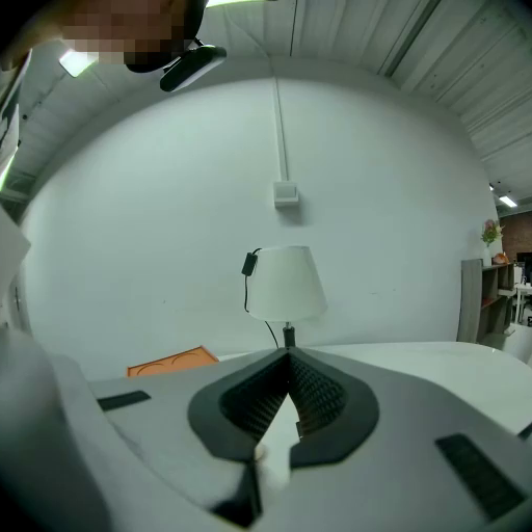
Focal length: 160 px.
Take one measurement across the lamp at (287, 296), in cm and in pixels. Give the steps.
Physical size ≈ 18.6 cm
Opposite edges: (249, 299), (323, 294)
Size in the image = sqrt((323 - 249)^2 + (299 - 294)^2) = 74 px
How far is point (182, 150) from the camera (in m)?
0.534
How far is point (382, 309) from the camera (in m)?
0.593
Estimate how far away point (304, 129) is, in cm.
57.2
